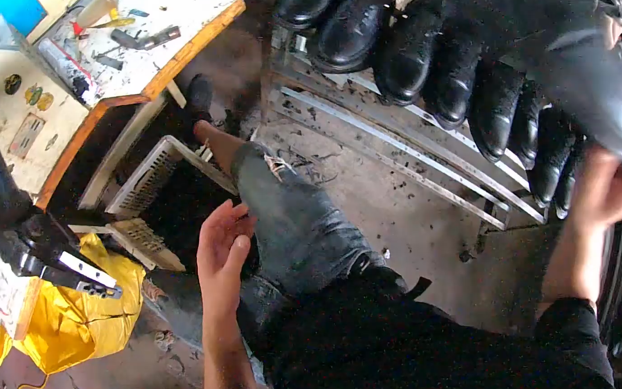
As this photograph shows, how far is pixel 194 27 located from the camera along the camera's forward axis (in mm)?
432

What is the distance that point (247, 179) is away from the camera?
2.155 feet

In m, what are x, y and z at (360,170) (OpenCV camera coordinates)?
(0.228, -0.110, 1.261)

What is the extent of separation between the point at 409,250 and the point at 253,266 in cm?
91.4

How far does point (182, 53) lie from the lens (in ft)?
1.411

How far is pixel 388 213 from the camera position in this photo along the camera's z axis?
48.41 inches

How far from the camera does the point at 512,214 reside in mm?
1005

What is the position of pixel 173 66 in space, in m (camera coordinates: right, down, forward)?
(-0.260, -0.239, 0.433)

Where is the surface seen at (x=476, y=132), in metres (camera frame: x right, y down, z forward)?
(0.344, -0.123, 0.486)

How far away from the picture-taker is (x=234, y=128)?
4.002 ft

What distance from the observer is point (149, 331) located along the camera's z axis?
0.985 m

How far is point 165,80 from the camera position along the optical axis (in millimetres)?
433

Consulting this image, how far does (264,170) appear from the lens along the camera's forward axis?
0.656 m

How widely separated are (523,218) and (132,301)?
1.764 m

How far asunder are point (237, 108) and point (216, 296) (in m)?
1.024

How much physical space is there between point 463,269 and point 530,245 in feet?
1.214

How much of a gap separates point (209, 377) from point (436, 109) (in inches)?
24.39
